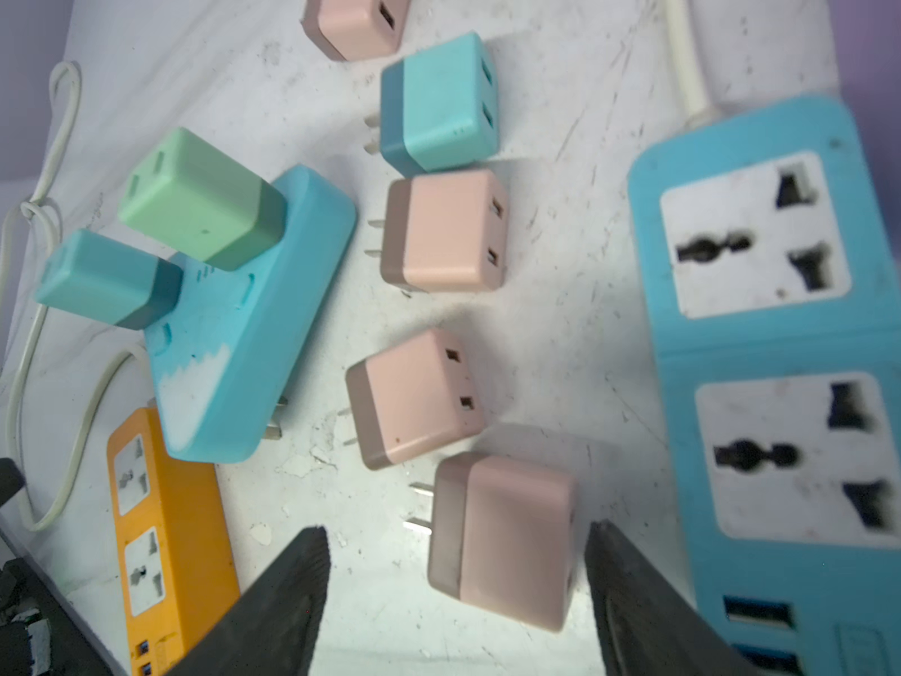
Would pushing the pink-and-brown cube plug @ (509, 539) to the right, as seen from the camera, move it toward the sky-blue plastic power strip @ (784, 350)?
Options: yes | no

yes

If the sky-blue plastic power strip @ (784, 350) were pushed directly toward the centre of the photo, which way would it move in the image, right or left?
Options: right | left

left

